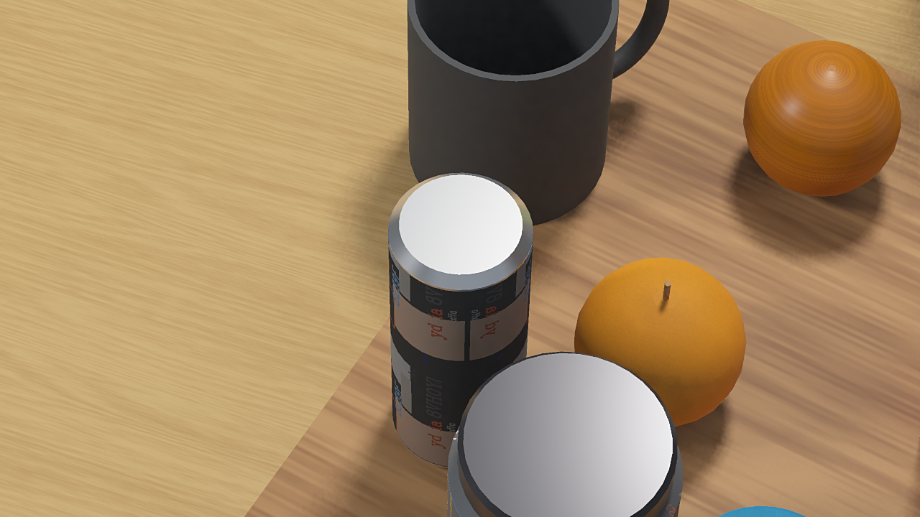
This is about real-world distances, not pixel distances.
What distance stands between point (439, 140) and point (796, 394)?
0.595 feet

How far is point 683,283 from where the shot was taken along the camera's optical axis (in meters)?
0.988

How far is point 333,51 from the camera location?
1136 mm

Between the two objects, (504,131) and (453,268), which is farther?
(504,131)

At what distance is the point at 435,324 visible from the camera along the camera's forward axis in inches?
36.36

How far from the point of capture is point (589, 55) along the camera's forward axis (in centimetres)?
100.6

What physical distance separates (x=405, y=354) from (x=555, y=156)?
13.5 cm

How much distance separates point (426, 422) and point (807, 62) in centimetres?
22.6

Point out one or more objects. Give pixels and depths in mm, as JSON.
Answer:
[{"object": "can", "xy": [453, 301], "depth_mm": 908}]

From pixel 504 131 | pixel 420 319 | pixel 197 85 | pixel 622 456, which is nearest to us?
pixel 622 456

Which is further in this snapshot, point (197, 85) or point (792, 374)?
point (197, 85)

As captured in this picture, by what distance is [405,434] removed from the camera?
100.4 centimetres

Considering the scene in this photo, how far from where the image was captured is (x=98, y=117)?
3.651 feet

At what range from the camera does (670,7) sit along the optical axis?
1153 mm

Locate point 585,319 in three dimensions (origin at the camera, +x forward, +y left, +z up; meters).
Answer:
(0.996, -0.050, -0.024)

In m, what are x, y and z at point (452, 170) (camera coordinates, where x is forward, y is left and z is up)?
(1.058, 0.003, 0.037)

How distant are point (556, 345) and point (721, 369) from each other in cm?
8.7

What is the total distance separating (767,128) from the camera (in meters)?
1.052
